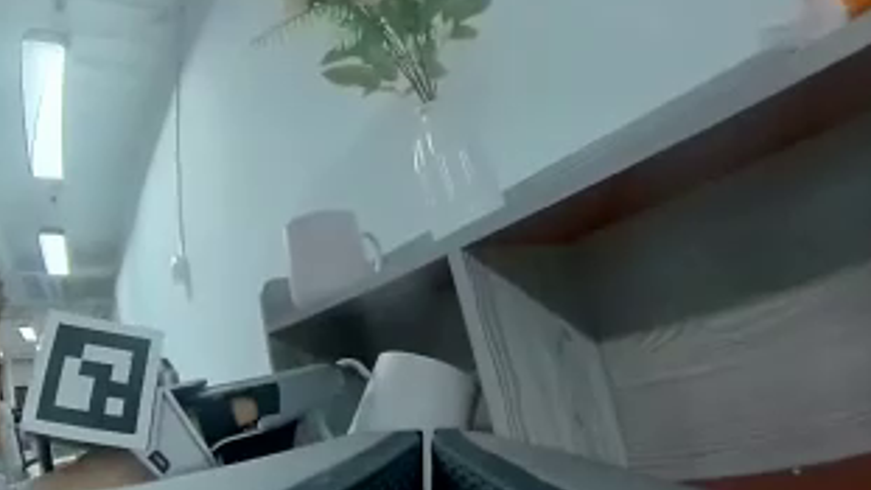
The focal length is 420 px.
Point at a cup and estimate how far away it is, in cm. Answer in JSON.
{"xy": [334, 256], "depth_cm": 41.8}
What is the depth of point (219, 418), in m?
0.213
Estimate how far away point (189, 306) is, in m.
1.308
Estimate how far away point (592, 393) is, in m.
0.295
